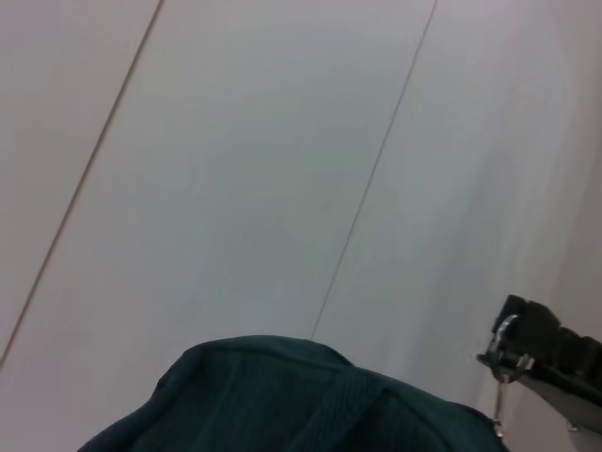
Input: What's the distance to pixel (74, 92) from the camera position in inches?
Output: 16.4
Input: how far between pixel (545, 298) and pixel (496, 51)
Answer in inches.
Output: 28.0
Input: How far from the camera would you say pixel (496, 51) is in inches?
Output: 34.9
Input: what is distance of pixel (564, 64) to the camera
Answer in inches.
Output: 44.0
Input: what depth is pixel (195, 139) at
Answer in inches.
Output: 19.7
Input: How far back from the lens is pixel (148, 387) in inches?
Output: 20.7
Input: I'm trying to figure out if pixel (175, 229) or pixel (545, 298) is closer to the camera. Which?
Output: pixel (175, 229)
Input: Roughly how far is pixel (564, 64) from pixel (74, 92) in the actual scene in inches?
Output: 39.4
